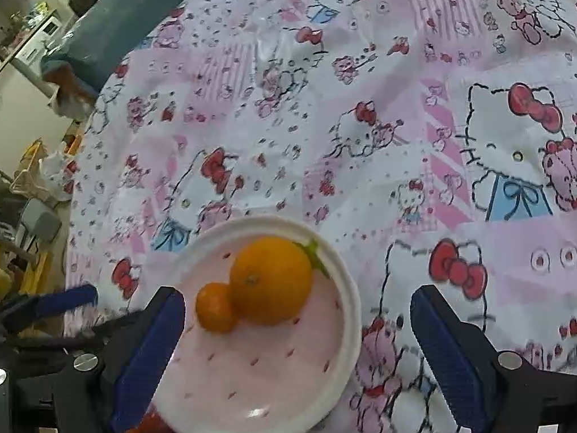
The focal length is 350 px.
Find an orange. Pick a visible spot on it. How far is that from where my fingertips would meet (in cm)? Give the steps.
Where the fingertips would meet: at (300, 295), depth ≈ 12.9 cm
Orange: at (271, 273), depth ≈ 24.0 cm
Forward = object depth - fingertip depth = 24.0 - 12.9 = 11.1 cm
Right of the fingertips ≈ -1.9 cm
Down from the fingertips ≈ 1.5 cm
Total distance = sqrt(forward^2 + right^2 + down^2) = sqrt(11.1^2 + (-1.9)^2 + 1.5^2) = 11.4 cm
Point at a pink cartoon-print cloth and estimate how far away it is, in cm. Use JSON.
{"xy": [520, 114], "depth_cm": 24.2}
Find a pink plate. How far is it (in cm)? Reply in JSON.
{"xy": [246, 391], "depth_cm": 24.5}
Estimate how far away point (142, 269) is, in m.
0.343
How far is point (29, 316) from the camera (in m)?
0.192
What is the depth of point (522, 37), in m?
0.262
